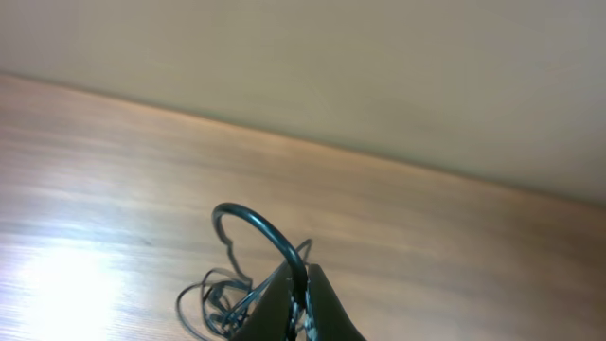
more distant of the point at <366, 135> / the point at <574, 60>: the point at <366, 135>
the point at <269, 154> camera depth: 22 inches
the point at <297, 249> vs the point at <408, 171> farther: the point at <408, 171>
